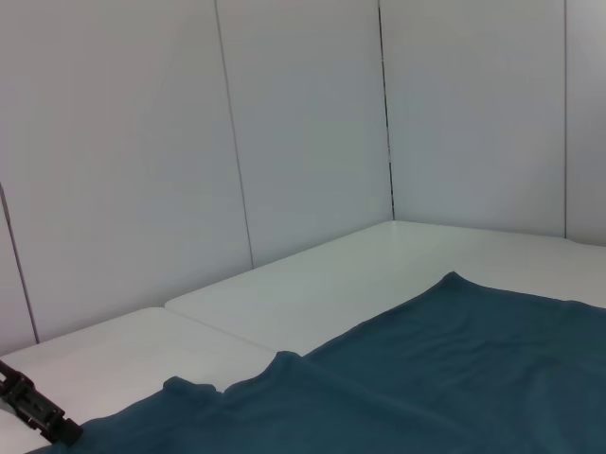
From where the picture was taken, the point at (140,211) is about ninety-three centimetres away.
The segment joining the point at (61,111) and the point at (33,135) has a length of five centimetres.
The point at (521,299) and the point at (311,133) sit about fifty-four centimetres from each other.
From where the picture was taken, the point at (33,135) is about eighty-one centimetres away.
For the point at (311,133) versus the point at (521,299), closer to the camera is the point at (521,299).
